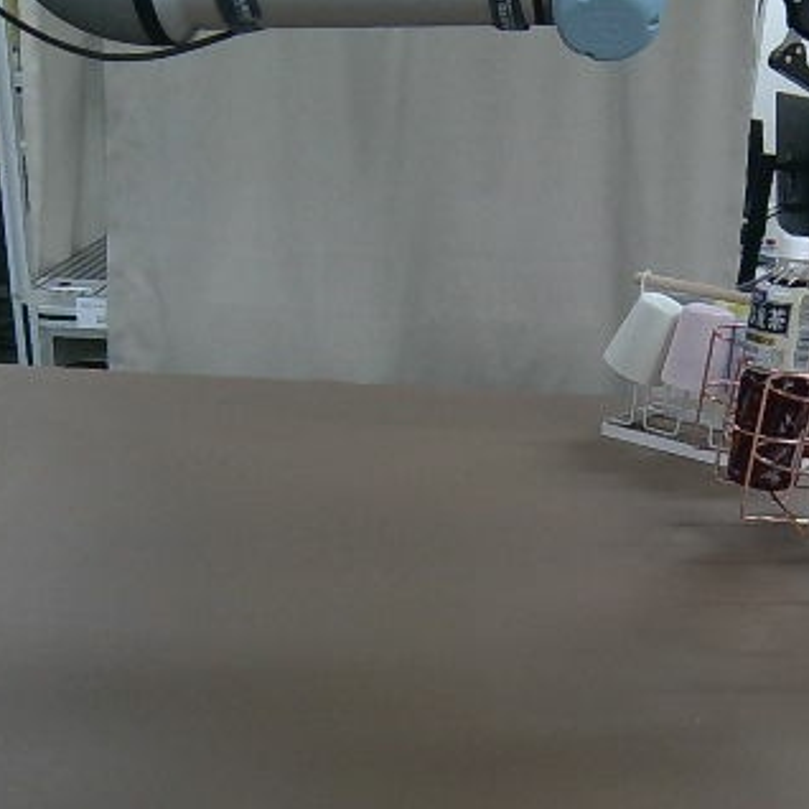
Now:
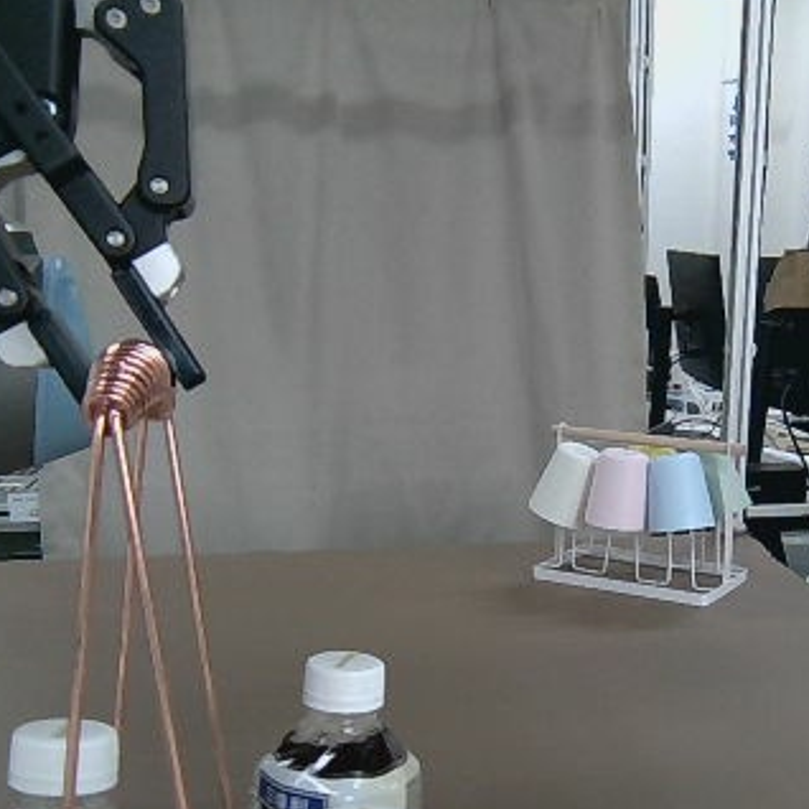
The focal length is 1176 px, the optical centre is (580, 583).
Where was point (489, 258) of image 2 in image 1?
[586, 85]
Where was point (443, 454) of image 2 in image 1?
[521, 294]
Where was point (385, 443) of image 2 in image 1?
[461, 278]
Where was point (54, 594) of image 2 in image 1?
[114, 406]
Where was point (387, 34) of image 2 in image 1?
out of view
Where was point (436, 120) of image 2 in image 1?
out of view
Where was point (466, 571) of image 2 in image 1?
[533, 420]
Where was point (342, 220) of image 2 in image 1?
[433, 31]
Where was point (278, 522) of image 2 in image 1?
[346, 352]
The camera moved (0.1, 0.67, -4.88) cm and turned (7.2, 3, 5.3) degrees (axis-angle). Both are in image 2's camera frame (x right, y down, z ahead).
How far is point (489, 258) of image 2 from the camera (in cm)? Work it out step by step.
In image 1: (586, 85)
Lens distortion: small
Without the rotation = (586, 85) rotated by (-7.2, -3, -5.3) degrees = (488, 255)
Parallax in y = 255 - 258 = -3 px, too small to triangulate
Estimated depth: about 205.2 cm
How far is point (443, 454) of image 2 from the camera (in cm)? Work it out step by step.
In image 1: (521, 294)
Lens distortion: small
Without the rotation = (521, 294) rotated by (-7.2, -3, -5.3) degrees = (442, 455)
Parallax in x = 442 - 443 = -1 px, too small to triangulate
Estimated depth: about 211.9 cm
